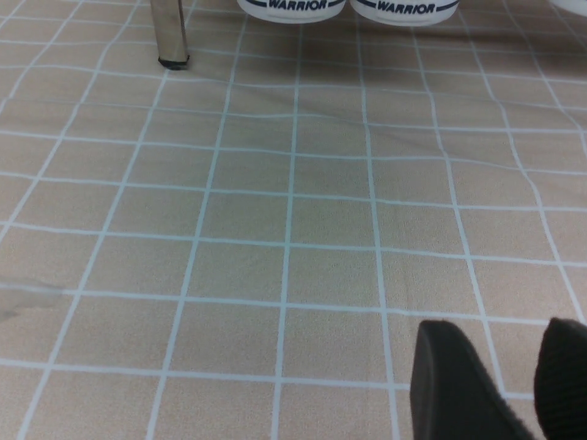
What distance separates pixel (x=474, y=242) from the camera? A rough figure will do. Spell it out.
Thirty-one centimetres
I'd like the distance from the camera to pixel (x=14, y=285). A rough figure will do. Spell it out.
Twenty-seven centimetres
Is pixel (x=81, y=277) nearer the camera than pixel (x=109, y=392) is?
No
